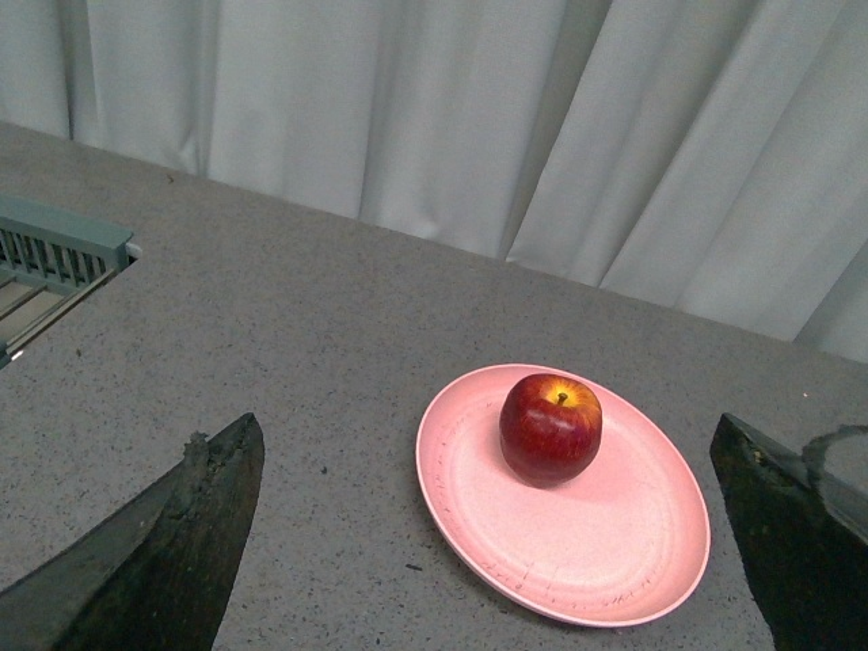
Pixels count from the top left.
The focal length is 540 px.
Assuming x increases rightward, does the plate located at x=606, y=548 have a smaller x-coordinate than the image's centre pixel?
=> No.
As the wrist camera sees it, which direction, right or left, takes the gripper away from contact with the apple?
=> Left.
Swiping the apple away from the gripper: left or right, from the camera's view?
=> Right.
